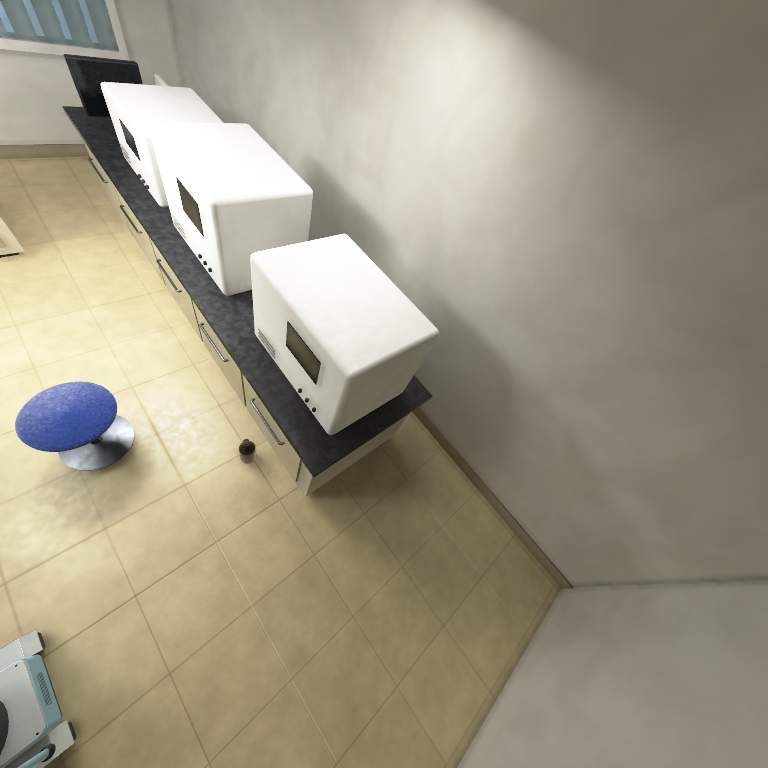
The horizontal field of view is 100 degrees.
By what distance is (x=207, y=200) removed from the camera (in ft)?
5.421

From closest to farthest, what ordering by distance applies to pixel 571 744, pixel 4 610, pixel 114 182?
pixel 571 744
pixel 4 610
pixel 114 182

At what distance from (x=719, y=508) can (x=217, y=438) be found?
117.60 inches

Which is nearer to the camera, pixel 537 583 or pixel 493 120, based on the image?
pixel 493 120

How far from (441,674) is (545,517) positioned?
1.237 meters

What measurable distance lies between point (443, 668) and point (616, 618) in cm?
110.1

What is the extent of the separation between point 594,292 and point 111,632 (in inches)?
119.97

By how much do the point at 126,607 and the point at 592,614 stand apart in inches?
110.95

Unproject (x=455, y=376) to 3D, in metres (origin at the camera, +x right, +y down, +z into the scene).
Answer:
(0.545, -0.057, 2.457)

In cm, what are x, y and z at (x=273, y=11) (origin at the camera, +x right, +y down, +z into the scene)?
(-78.0, -262.9, 227.6)

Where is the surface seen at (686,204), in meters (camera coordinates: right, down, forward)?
(1.119, -0.664, 1.193)

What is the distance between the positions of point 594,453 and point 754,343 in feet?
2.901

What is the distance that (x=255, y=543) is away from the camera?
2.139 meters

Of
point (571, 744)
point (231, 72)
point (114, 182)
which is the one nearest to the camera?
point (571, 744)

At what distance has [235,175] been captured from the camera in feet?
5.898

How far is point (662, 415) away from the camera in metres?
1.539

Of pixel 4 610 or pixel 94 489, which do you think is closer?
pixel 4 610

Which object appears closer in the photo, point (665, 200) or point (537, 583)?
point (665, 200)

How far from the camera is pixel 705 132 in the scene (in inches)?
42.95

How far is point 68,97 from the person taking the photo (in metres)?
3.285

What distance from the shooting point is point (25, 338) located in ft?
7.956

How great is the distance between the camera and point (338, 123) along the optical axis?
2265 millimetres

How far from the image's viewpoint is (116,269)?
2979 millimetres
